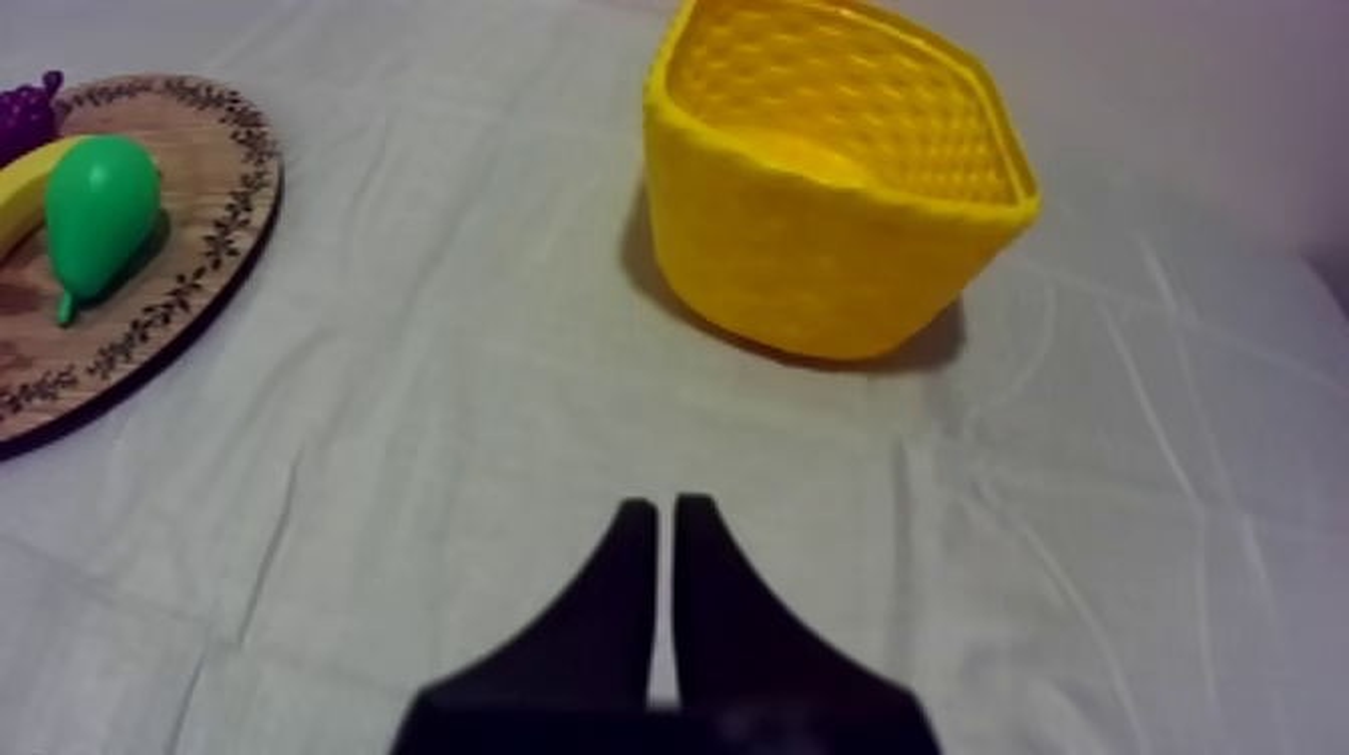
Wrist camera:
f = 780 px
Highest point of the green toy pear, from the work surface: 5.5 centimeters
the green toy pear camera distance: 27.7 centimeters
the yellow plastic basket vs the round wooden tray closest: The yellow plastic basket
